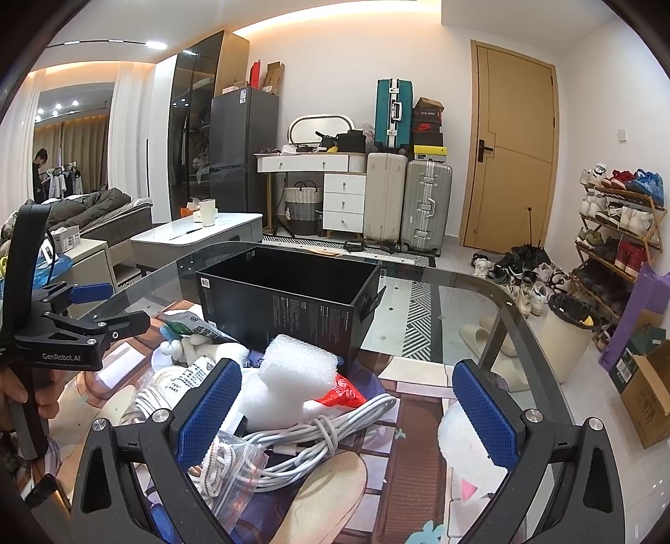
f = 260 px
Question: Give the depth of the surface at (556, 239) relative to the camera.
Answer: ~176.2 centimeters.

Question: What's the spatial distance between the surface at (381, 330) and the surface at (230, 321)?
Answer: ~82.7 centimeters.

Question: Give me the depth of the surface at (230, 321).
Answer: ~24.6 centimeters.

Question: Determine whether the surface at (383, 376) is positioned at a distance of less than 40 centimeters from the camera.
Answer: Yes.

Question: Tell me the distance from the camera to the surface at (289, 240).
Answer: ~211.2 centimeters.

